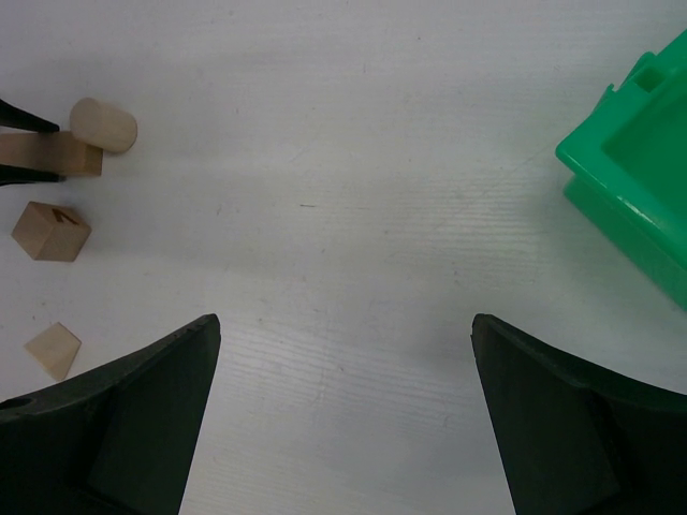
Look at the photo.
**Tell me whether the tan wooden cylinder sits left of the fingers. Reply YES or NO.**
YES.

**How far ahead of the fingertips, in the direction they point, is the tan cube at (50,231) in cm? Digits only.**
12.0

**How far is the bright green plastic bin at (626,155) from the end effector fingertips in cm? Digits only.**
16.1

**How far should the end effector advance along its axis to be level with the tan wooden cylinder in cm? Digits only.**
16.7

